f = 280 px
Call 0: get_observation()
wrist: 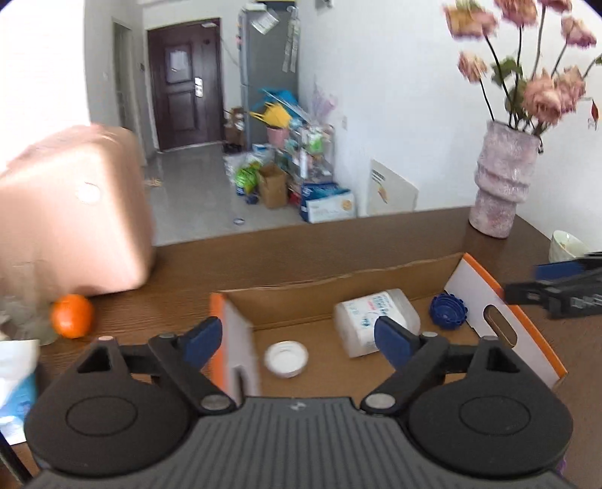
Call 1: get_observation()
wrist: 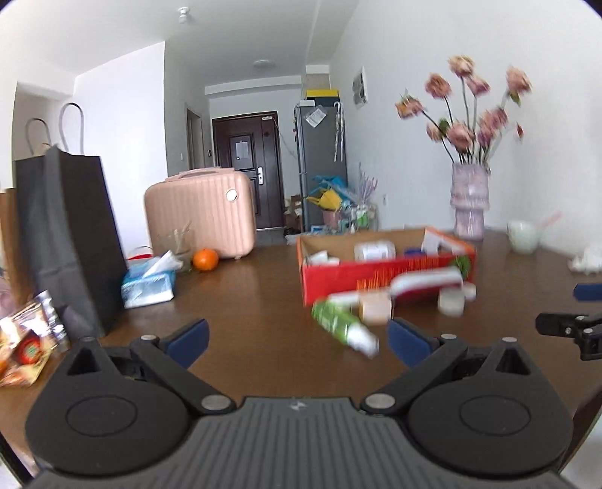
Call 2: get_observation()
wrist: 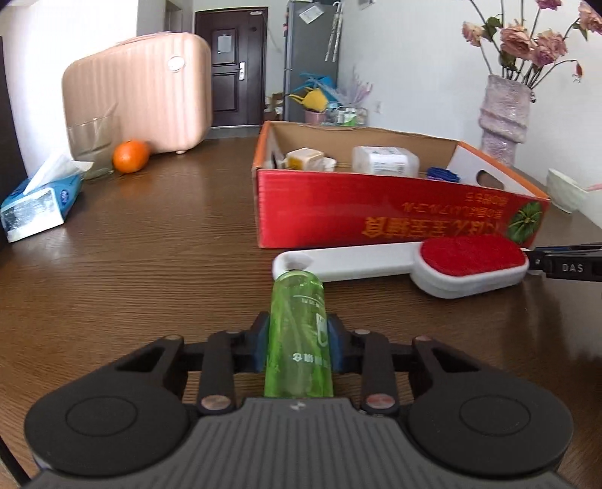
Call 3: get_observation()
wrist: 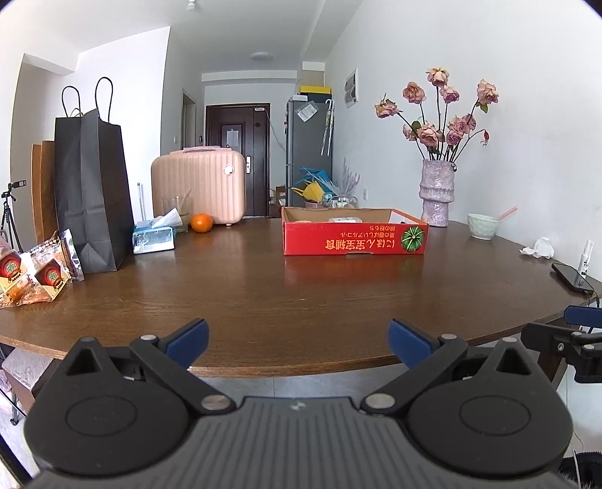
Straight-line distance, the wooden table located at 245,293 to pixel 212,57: 424 cm.
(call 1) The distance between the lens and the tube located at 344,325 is 34 cm.
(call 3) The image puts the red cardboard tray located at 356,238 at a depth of 57 cm.
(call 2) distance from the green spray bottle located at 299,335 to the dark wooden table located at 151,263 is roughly 16 cm
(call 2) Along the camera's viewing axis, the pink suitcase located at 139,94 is 37 cm out.
